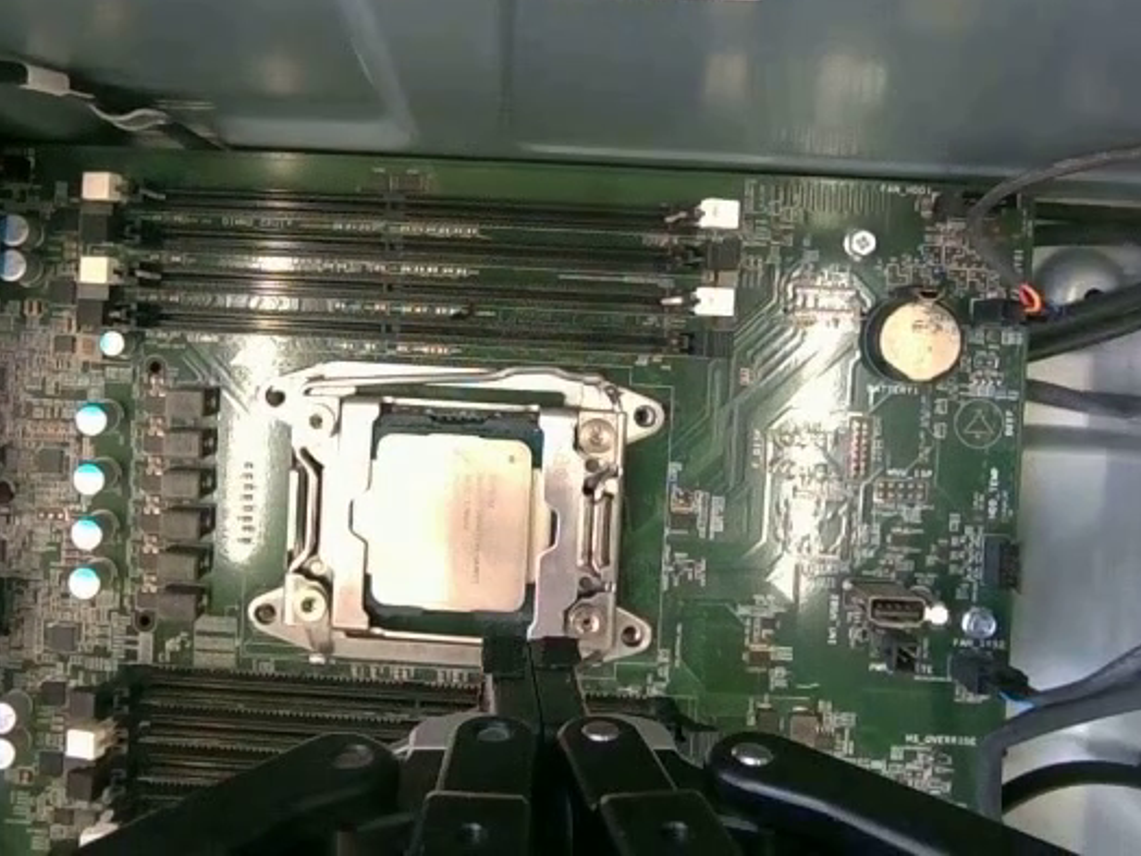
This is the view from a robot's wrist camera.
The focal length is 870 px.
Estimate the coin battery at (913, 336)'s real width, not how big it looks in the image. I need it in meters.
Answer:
Just about 0.024 m.
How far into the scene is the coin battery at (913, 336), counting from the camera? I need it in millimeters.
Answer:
It's 212 mm away.
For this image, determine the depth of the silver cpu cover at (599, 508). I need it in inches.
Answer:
8.4 in, roughly.
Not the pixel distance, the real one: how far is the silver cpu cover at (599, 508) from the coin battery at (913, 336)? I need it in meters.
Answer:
Roughly 0.088 m in a straight line.
